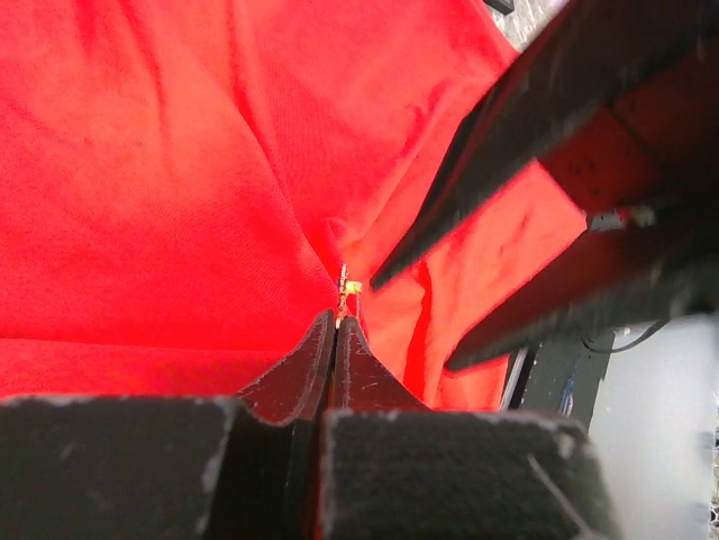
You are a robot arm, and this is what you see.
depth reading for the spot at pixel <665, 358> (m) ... 0.62
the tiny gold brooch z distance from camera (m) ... 0.16
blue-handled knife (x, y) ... Not in this picture.
